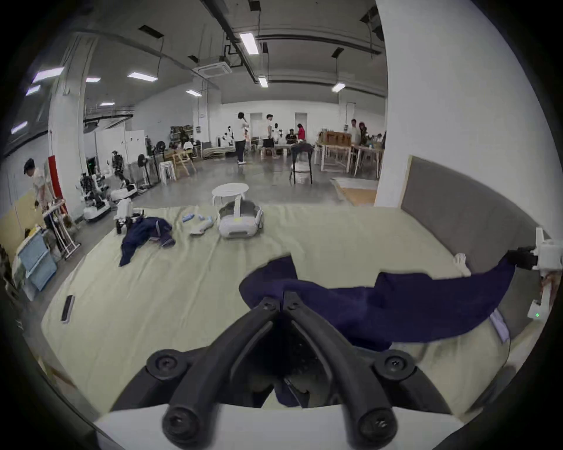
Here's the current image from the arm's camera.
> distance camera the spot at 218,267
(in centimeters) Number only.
50.9
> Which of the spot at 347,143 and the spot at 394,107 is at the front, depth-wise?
spot at 394,107
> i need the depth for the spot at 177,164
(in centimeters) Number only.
381.6
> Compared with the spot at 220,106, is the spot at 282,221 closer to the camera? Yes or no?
Yes.
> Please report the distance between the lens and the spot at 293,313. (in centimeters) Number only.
8.2
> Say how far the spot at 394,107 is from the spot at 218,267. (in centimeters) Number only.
160.3
